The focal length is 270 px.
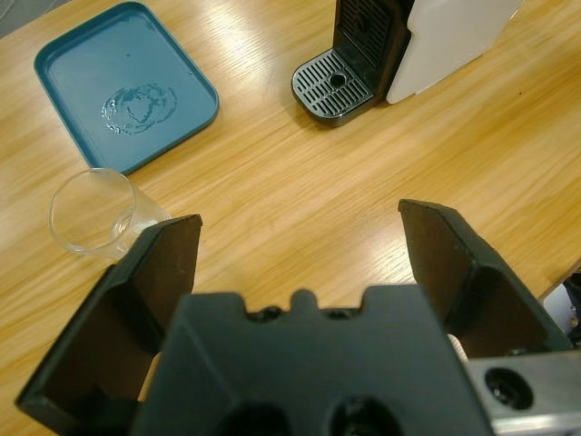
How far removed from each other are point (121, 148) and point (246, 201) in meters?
0.165

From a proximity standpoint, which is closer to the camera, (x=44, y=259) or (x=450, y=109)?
(x=44, y=259)

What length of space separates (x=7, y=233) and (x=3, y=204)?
0.124 ft

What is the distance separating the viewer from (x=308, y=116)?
335mm

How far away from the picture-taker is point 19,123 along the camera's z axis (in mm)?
328

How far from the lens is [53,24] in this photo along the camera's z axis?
368mm

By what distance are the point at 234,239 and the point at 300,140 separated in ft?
0.471

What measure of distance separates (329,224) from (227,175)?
0.431 feet

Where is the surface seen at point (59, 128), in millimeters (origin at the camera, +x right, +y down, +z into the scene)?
(-293, -132, 327)

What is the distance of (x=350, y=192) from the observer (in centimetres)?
31.1

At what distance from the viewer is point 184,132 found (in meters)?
0.326

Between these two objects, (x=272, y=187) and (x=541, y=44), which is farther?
(x=541, y=44)

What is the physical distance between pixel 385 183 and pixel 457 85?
0.174 metres

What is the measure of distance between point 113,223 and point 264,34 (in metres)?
0.313

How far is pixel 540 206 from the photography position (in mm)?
308

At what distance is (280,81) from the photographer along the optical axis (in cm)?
34.7

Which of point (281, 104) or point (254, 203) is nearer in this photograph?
point (254, 203)

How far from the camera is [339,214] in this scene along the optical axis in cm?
30.5

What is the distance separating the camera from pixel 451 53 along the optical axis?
303mm

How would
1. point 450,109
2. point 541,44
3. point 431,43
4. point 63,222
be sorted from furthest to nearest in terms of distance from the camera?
point 541,44 > point 450,109 > point 431,43 > point 63,222

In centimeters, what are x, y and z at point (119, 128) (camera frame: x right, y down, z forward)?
(-21.6, -13.0, 32.6)

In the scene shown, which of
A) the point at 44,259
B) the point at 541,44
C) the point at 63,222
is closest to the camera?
the point at 63,222

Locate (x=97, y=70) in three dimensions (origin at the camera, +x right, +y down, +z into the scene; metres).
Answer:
(-0.260, -0.216, 0.347)
